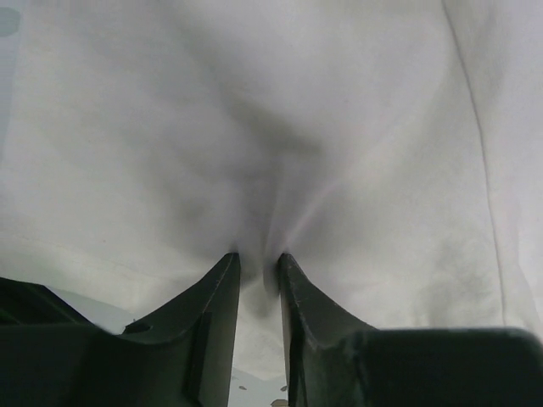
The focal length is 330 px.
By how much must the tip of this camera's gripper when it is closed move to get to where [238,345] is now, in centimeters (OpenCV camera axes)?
(-1.2, 4.8, 2.3)

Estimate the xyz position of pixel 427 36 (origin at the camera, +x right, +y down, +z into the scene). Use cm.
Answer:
(4.6, -5.2, 10.1)

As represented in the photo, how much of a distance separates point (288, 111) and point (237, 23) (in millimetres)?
31

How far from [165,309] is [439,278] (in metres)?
0.120

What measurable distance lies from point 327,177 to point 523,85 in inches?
2.75

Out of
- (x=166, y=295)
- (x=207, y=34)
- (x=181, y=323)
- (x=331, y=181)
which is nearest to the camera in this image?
(x=181, y=323)

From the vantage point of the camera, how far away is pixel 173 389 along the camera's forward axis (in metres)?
0.054

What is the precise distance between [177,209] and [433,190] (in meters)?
0.100

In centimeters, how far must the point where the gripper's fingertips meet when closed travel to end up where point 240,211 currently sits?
2.8

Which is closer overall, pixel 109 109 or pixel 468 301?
pixel 109 109

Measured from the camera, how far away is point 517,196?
12.8 cm

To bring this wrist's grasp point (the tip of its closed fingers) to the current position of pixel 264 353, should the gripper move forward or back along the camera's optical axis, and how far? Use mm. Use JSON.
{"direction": "forward", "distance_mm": 26}

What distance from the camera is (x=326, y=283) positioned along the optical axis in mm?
149

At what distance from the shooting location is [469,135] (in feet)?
0.379

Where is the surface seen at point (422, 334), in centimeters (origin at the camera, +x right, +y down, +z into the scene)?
(1.5, 1.3, 3.3)

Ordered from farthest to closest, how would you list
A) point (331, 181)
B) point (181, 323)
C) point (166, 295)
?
point (166, 295) > point (331, 181) > point (181, 323)

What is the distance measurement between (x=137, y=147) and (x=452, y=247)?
5.21 inches

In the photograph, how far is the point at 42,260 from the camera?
0.143m

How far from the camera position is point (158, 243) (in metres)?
0.141

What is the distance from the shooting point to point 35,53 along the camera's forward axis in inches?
4.09

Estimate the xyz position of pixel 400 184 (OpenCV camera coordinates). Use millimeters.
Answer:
(48, -8, 127)

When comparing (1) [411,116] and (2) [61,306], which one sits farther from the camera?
(2) [61,306]

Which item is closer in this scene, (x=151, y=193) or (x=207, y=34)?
(x=207, y=34)

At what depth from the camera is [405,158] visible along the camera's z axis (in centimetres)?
12.2

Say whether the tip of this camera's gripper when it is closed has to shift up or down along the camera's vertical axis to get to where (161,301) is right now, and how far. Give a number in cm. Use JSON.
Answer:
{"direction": "down", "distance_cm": 2.0}

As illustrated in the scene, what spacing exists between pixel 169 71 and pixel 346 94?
5.9cm

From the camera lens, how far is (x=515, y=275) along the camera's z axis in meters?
0.147
